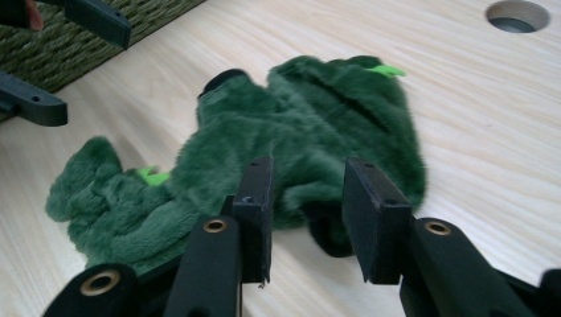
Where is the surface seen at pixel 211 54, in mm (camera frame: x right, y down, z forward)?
(-71, -107, 296)

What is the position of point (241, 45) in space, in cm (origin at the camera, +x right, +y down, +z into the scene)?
(-4.0, -11.7, 29.6)

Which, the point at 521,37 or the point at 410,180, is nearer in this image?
the point at 410,180

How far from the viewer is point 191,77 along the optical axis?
11.11 inches

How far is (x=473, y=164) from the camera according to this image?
0.193 meters

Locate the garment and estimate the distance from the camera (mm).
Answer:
[298,126], 181 mm

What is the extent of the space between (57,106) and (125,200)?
72 mm

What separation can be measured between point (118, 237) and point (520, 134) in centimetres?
27.8

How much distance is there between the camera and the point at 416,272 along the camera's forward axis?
65mm

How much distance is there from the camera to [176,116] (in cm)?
25.8

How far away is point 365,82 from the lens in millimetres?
188

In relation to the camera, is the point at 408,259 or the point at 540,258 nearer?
the point at 408,259

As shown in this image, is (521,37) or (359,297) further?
(521,37)

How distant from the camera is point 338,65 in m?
0.208

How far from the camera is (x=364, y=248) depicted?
0.080 meters

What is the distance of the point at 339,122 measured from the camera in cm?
20.1

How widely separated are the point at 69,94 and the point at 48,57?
0.038 m

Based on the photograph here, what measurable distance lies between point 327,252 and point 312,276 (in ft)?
0.057
